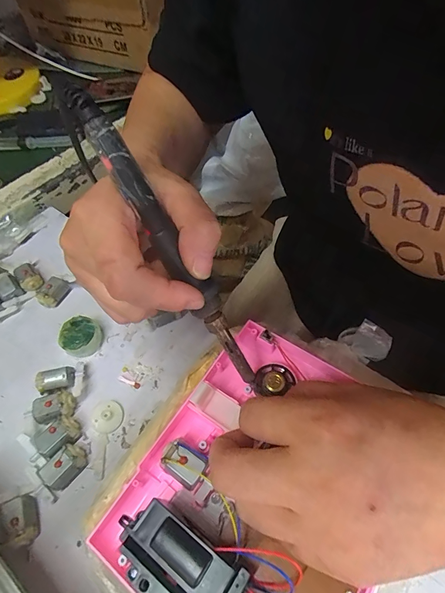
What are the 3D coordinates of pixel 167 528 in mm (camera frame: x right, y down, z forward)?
(-26, 110, 167)

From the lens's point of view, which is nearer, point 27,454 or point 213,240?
point 213,240

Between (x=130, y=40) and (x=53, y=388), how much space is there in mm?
563

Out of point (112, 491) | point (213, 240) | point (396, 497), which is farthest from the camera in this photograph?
point (112, 491)

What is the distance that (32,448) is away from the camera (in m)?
0.249

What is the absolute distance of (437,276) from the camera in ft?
0.750

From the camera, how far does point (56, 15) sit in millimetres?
609

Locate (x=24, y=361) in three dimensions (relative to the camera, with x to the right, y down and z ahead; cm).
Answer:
(-17.1, 5.7, 30.4)

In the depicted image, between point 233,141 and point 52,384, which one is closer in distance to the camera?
point 52,384

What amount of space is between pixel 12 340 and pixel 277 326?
26.4 centimetres

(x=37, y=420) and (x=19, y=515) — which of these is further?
(x=37, y=420)

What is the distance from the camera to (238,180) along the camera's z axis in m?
0.669

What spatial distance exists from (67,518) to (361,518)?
0.629ft

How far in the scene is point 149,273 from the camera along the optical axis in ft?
0.554

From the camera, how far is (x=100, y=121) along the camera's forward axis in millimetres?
166

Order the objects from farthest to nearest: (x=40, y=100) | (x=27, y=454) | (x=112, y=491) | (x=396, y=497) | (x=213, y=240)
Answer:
(x=40, y=100) > (x=27, y=454) > (x=112, y=491) > (x=213, y=240) > (x=396, y=497)

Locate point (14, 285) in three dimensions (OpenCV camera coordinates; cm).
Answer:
(-19.8, -1.0, 33.5)

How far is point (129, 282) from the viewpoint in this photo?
164 mm

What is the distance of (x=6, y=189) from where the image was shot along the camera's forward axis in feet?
1.375

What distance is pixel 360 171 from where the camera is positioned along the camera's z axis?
0.668 ft

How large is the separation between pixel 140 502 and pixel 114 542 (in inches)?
0.88

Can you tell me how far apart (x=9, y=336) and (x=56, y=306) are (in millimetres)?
48

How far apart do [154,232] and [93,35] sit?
595 millimetres
